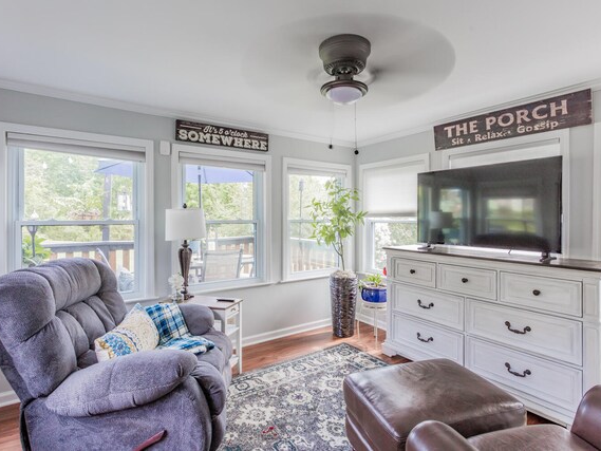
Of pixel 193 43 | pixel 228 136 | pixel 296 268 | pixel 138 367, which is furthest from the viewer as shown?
pixel 296 268

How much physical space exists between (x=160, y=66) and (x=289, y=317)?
9.16ft

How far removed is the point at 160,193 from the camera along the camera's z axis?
306cm

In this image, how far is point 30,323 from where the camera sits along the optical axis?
144 centimetres

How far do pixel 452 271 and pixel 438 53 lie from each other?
1613 millimetres

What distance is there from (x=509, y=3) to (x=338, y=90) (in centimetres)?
92

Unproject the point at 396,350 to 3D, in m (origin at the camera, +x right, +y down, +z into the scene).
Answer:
(0.91, 1.18, 3.12)

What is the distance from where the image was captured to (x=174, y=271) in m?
3.14

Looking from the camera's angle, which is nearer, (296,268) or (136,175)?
(136,175)

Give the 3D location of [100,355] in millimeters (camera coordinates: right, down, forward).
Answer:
(-1028, 670, 1738)

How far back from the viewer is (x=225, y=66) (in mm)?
2171

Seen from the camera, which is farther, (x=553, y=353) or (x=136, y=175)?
(x=136, y=175)

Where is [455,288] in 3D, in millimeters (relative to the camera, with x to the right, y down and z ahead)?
(1244, 507, 2636)

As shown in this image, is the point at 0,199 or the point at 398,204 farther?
the point at 398,204

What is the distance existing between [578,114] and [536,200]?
0.72 m

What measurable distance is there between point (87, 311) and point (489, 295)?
8.79ft

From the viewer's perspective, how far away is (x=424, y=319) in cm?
289

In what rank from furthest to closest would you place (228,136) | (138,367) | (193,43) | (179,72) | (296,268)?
(296,268) > (228,136) > (179,72) > (193,43) > (138,367)

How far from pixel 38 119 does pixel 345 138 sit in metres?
3.00

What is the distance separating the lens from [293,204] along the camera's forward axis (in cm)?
393

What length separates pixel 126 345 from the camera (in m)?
1.85

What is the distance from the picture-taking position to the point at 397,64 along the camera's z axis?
2.10 meters

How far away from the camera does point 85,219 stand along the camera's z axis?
9.32 feet
